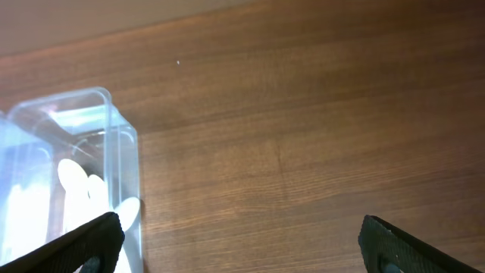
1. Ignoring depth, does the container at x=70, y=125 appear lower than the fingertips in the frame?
No.
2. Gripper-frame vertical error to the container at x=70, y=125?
2.6 inches down.
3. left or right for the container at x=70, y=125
Left.
